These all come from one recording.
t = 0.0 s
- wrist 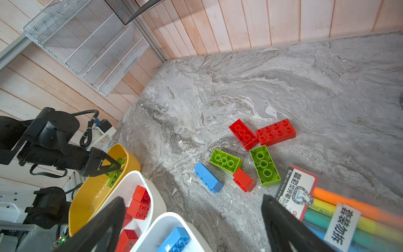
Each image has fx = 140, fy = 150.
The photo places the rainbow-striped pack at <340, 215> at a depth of 18 cm.
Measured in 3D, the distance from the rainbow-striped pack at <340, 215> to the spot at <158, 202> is 30 cm.
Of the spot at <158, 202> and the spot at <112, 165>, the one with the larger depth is the spot at <112, 165>.
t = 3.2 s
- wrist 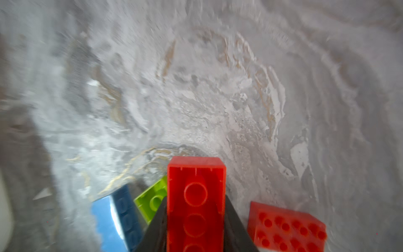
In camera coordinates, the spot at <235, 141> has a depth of 16 cm.
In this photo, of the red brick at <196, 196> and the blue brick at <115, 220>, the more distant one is the blue brick.
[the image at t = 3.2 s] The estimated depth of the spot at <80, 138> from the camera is 17 cm.
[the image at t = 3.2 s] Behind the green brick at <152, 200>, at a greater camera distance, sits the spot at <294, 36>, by 3 cm.
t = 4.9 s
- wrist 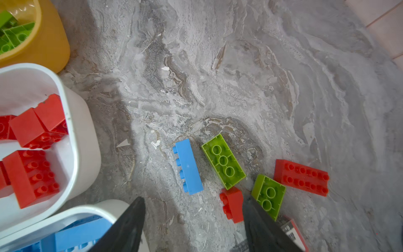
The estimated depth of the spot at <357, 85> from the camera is 25 cm.
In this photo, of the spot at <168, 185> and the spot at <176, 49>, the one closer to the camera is the spot at <168, 185>.
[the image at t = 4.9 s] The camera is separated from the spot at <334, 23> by 27 cm.
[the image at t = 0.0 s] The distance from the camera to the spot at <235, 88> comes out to 42 cm.
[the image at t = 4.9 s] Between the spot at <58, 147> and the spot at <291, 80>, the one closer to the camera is the spot at <58, 147>.
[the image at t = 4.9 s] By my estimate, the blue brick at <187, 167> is 18 cm from the camera.
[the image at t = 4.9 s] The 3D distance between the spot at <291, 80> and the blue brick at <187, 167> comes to 22 cm.
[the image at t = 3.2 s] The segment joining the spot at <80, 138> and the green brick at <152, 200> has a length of 11 cm.
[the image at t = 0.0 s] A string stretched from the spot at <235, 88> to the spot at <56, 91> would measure 75 cm.
